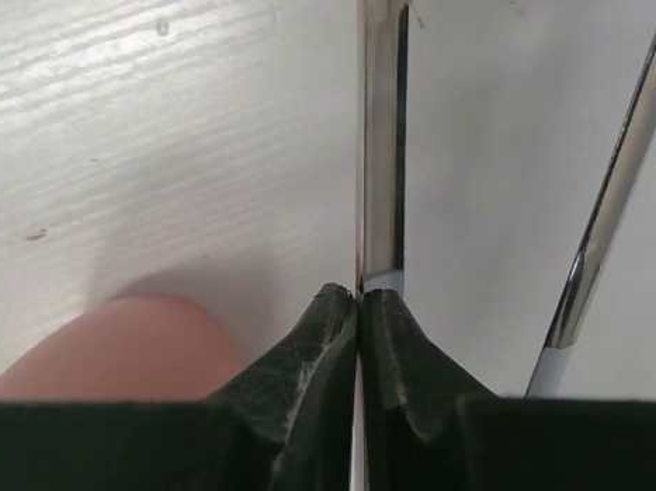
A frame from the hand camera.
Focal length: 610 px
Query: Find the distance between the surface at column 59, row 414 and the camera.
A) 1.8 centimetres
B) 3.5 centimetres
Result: B
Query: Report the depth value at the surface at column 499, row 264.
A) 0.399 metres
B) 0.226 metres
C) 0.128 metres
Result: B
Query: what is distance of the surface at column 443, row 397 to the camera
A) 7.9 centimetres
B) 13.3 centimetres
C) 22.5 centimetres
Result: A
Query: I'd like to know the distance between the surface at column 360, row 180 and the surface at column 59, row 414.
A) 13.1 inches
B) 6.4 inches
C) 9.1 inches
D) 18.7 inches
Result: B
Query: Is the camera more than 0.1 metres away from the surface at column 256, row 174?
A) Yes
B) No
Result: A
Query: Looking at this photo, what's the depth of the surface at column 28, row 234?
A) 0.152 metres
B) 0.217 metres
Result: B
